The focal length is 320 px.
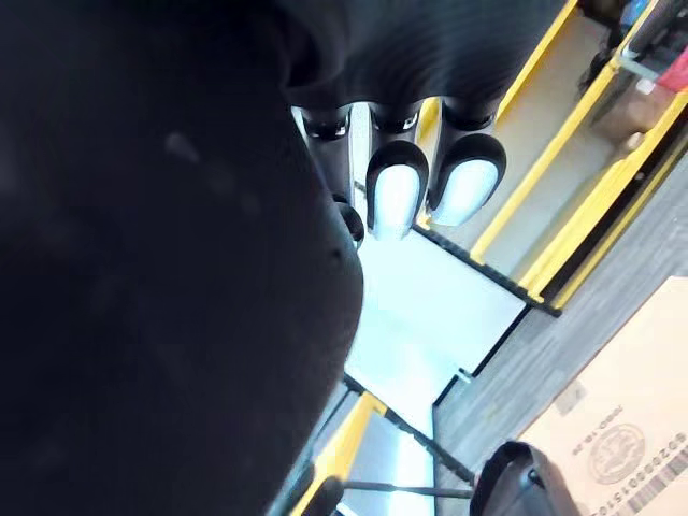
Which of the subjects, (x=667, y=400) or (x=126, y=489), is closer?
(x=126, y=489)

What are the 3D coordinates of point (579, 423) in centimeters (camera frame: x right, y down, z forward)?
(27.6, 17.1, 36.7)

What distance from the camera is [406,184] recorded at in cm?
10.0

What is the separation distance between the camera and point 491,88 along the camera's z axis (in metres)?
0.072

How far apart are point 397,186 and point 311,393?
68 millimetres

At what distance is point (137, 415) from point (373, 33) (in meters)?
0.067

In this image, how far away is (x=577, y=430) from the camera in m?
0.361

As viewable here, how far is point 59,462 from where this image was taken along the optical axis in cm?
3.8

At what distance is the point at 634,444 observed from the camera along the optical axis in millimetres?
285

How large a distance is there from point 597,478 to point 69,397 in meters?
0.415

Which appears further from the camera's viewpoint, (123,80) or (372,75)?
(372,75)

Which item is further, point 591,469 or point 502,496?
point 502,496

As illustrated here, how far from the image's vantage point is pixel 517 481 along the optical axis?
38.4 cm

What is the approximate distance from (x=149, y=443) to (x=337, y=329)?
3.4cm

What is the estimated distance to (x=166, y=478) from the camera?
0.142 ft

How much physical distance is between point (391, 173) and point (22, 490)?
9.7 centimetres

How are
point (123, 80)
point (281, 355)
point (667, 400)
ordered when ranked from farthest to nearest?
1. point (667, 400)
2. point (281, 355)
3. point (123, 80)

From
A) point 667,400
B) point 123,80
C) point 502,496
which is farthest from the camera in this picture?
point 502,496

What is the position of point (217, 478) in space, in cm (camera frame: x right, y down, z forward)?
(-1.7, 3.0, 4.7)

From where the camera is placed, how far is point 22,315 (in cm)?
3.8

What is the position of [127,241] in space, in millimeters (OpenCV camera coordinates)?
(-28, -4, 44)

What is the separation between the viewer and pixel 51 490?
37mm
